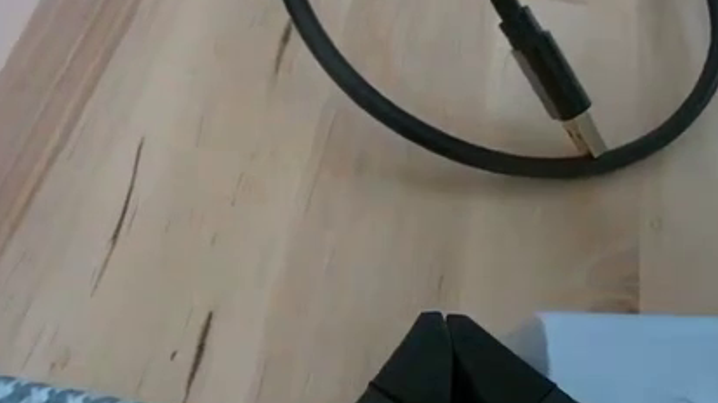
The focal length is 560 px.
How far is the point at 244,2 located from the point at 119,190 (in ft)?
0.221

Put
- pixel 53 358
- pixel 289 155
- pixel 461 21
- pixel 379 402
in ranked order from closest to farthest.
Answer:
1. pixel 379 402
2. pixel 53 358
3. pixel 289 155
4. pixel 461 21

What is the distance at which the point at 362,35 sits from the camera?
16.8cm

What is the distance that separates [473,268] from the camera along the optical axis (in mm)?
136

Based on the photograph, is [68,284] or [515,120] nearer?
[68,284]

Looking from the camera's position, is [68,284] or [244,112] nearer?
[68,284]

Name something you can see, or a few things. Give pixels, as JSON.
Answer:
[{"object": "grey-white braided cord", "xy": [26, 402]}]

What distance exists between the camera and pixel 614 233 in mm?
140

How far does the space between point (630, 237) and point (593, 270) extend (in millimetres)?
14

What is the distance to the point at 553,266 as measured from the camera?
13.6cm

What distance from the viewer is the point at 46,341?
0.127 m

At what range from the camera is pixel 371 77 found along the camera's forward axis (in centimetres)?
16.1

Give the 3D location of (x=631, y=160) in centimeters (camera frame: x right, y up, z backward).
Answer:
(7.4, 1.1, -14.8)

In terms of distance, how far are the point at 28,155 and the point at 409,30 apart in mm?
108

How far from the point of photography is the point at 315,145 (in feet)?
0.496

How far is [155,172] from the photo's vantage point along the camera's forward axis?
5.77 inches

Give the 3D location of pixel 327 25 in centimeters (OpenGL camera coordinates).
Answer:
(-0.9, 5.1, -16.9)

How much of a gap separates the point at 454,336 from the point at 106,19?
138 mm
